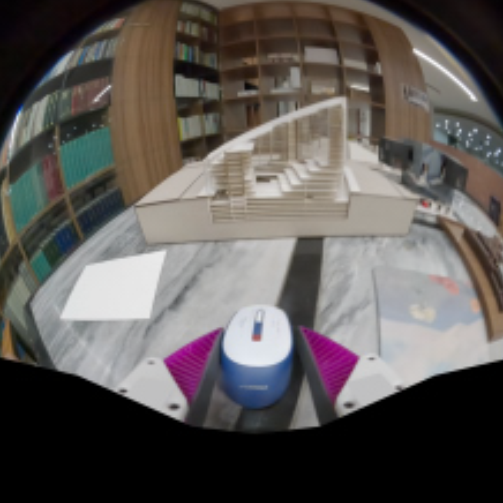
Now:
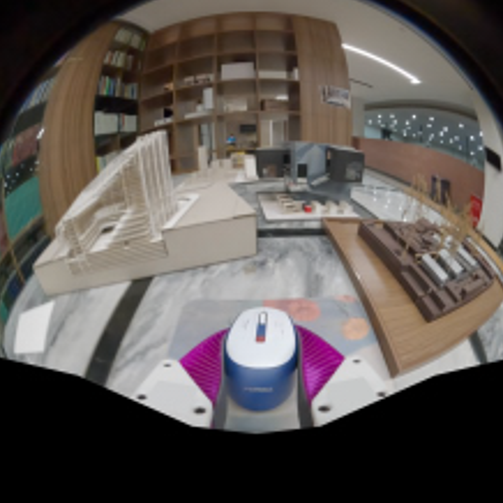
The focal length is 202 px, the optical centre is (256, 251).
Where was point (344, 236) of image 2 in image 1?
[455, 235]
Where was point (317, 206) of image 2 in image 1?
[432, 203]
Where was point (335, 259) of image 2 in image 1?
[455, 252]
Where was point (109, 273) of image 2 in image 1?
[272, 226]
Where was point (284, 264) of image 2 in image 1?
[428, 248]
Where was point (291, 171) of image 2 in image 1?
[414, 167]
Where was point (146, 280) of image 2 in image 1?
[316, 239]
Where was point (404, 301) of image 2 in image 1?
[491, 293]
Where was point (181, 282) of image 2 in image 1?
[356, 247]
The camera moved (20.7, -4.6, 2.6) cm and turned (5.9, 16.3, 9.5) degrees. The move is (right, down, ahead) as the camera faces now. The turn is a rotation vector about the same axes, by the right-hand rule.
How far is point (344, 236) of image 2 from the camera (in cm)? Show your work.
Match in image 1: (455, 235)
Lens distortion: too large to triangulate
Estimated depth ≈ 44.4 cm
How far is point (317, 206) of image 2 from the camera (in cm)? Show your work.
Match in image 1: (432, 203)
Lens distortion: too large to triangulate
Estimated depth ≈ 56.7 cm
